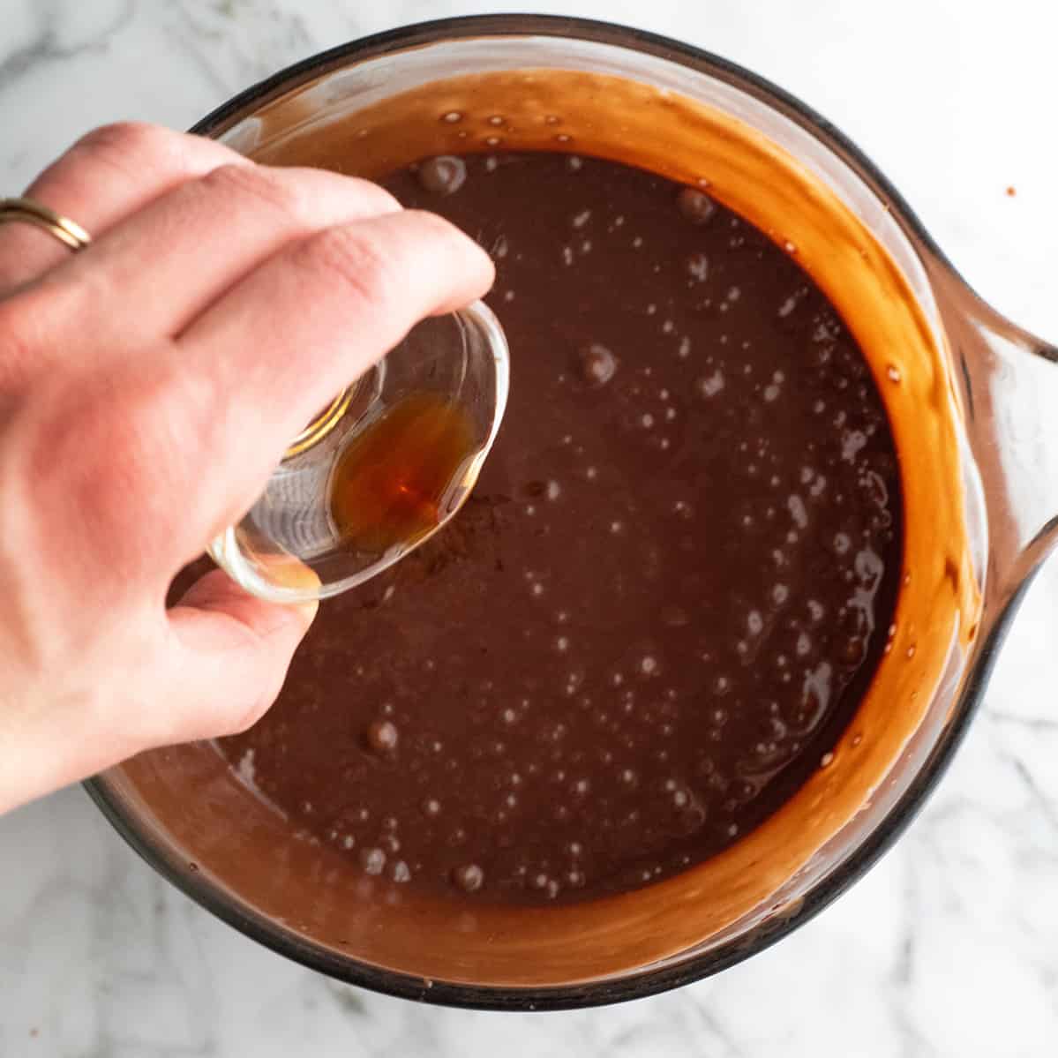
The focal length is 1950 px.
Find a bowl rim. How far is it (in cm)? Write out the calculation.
Position in the image: (854, 858)
Endpoints: (543, 1006), (610, 28)
Size in pixels = sqrt((610 - 543)^2 + (1006 - 28)^2) = 980 px
Actual size: about 17.8 cm
Depth = focal length * actual size / size in pixels = 1950 * 17.8 / 980 = 35.4 cm
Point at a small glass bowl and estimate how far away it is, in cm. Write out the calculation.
Position in the image: (313, 461)
Endpoints: (248, 589), (498, 320)
Size in pixels = sqrt((498 - 248)^2 + (589 - 320)^2) = 367 px
Actual size: about 6.8 cm
Depth = focal length * actual size / size in pixels = 1950 * 6.8 / 367 = 36.1 cm
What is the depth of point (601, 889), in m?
0.382
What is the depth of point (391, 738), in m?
0.377
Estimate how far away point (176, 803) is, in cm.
37.9
